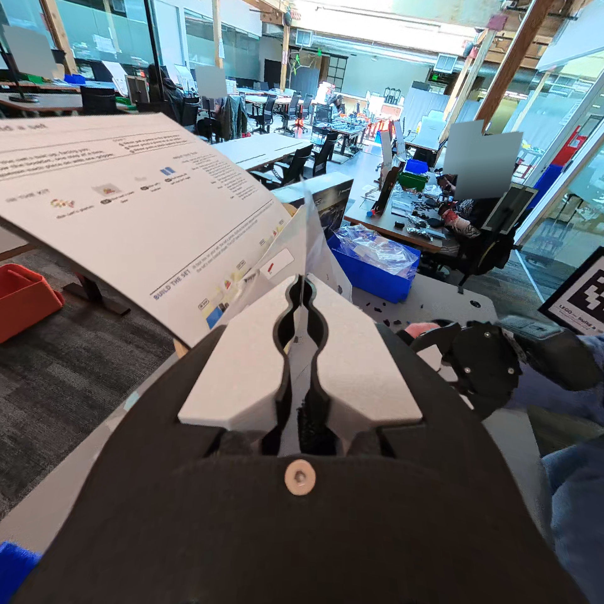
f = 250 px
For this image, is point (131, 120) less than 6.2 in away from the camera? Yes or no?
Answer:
No
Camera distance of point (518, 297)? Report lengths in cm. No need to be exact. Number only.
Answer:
284
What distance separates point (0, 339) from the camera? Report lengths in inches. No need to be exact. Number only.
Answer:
59
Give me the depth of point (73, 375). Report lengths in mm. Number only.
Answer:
1449
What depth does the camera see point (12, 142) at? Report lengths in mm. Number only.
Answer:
209
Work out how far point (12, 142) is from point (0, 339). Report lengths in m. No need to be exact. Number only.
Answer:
2.05
